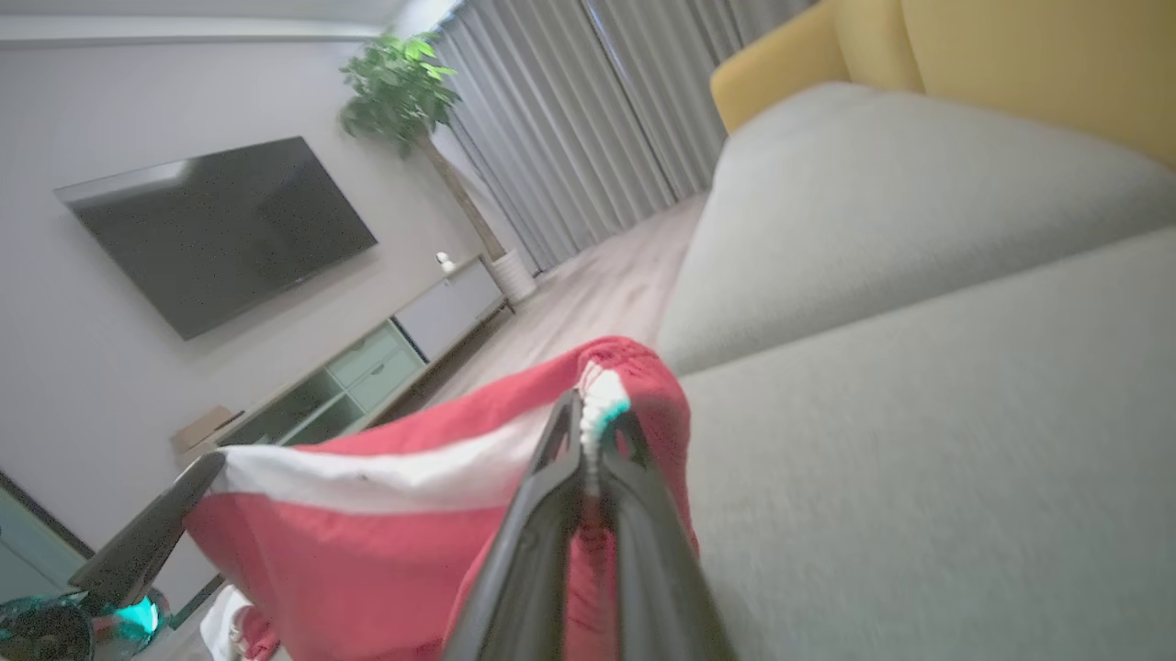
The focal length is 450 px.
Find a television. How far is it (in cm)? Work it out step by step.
Pixel: (218, 226)
Opposite edges: (186, 159), (259, 302)
Apparent size = √((259 - 186)² + (302 - 159)²) = 161 px
True size ≈ 73.5 cm
Distance from the camera = focal length × true size / apparent size = 450 × 73.5 / 161 = 205.4 cm
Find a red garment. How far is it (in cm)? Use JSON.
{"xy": [344, 526], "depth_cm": 19.6}
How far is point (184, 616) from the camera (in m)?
1.68
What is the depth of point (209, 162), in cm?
210.9
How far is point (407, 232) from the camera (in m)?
3.09
